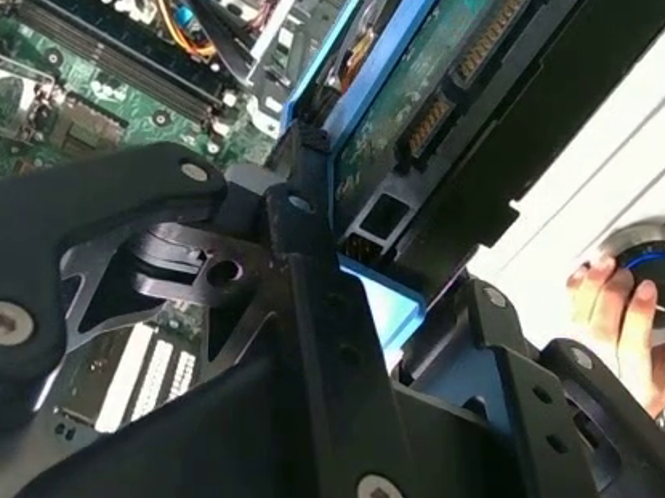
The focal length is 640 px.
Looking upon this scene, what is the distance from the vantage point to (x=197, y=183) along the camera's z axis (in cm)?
10.5

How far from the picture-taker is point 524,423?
0.087 m

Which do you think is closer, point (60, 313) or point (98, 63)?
point (60, 313)

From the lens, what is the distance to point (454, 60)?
0.110 meters

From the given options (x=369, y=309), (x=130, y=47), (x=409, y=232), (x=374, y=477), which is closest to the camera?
(x=374, y=477)

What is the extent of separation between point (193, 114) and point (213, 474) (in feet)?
1.180

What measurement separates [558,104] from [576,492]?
61 millimetres

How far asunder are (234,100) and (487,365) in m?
0.310

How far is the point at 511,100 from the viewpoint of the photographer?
4.23 inches

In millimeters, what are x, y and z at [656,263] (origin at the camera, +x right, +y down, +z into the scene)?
(228, 10, 452)

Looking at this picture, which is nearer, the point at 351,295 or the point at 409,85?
the point at 351,295

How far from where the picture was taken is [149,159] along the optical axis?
10.4 centimetres

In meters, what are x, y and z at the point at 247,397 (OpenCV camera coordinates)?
(-0.010, 0.018, 0.079)

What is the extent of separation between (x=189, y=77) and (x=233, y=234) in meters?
0.298

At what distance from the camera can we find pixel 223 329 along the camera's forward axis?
0.359 feet

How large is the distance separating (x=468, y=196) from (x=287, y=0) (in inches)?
6.66

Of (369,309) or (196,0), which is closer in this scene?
(369,309)

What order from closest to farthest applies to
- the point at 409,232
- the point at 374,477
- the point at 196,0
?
the point at 374,477
the point at 409,232
the point at 196,0

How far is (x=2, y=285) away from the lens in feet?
0.231

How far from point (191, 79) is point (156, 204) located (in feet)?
1.021

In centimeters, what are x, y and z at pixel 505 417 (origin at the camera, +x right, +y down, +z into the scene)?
(2.4, 2.4, 9.0)

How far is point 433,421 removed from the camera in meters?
0.089

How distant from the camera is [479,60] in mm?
107
